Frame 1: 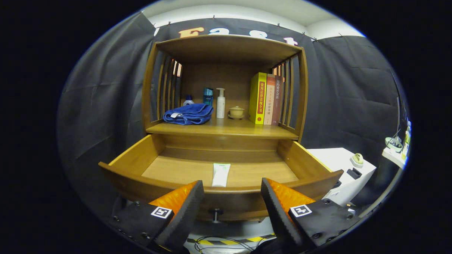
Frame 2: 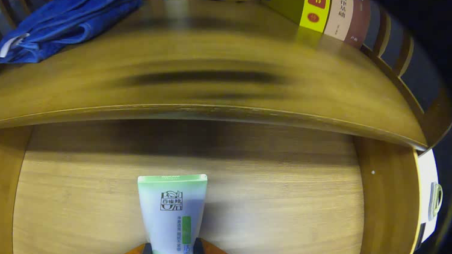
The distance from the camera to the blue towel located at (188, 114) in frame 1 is 18.9 in.
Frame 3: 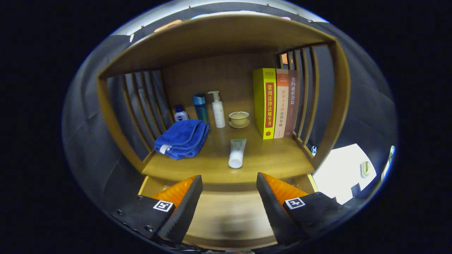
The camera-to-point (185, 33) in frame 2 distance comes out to 6.3 in.
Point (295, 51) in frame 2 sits 6.4 in from the camera.
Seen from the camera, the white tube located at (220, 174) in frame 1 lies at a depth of 13.3 in.
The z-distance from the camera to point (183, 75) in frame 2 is 4.8 in.
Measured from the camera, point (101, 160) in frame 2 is 7.8 in away.
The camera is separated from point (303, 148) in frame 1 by 12.6 in.
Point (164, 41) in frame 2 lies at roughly 5.8 in from the camera.
